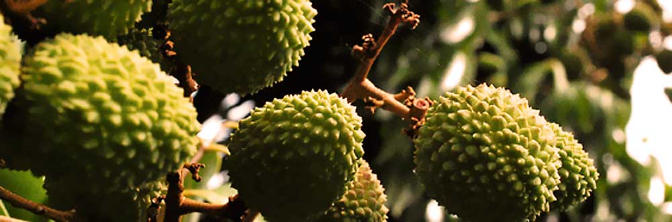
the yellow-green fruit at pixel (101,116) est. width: 2.8 centimeters
